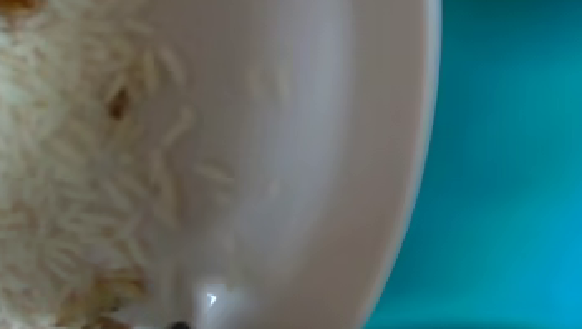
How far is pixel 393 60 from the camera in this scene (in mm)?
88

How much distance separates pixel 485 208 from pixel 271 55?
0.049 m

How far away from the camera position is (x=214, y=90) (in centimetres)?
8.5

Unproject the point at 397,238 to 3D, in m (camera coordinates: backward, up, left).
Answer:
(-0.102, -0.014, -0.020)

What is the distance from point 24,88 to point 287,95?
1.59 inches

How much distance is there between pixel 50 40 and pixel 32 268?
0.130 feet

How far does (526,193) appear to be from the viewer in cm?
10.0

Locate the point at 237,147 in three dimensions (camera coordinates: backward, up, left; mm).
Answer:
(-88, 3, 9)

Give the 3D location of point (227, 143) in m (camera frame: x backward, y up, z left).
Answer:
(-0.088, 0.003, 0.010)

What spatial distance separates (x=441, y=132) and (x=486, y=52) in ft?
0.049

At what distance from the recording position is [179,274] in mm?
95

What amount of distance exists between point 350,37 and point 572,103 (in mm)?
41

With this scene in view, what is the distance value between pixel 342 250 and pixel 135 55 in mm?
49

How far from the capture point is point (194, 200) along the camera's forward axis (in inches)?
3.59

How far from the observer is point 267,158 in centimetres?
8.9

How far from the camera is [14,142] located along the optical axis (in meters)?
0.082

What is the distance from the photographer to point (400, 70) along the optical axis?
0.089m

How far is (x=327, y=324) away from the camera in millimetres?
99
